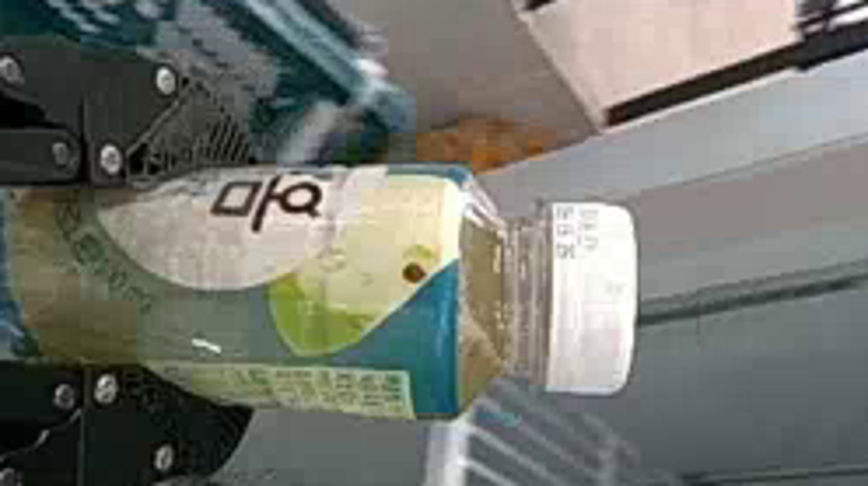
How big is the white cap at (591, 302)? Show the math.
Physical size ≈ 3.8 cm
Edges: (590, 393), (594, 204)
Size in pixels = sqrt((594 - 590)^2 + (393 - 204)^2) = 189 px
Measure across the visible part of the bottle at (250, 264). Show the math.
Physical size ≈ 4.8 cm
Edges: (250, 169), (250, 403)
Size in pixels = 403 - 169 = 234 px
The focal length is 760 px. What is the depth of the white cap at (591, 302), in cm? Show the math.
Depth = focal length * physical size / size in pixels = 760 * 3.8 / 189 = 15.3 cm
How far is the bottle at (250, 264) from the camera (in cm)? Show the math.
Depth = focal length * physical size / size in pixels = 760 * 4.8 / 234 = 15.6 cm
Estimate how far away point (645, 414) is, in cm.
49.7
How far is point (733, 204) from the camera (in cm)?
30.4
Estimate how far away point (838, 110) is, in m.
0.274
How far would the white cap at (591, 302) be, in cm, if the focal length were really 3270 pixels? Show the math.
Depth = focal length * physical size / size in pixels = 3270 * 3.8 / 189 = 65.7 cm
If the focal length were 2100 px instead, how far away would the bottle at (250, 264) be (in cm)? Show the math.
Depth = focal length * physical size / size in pixels = 2100 * 4.8 / 234 = 43.1 cm
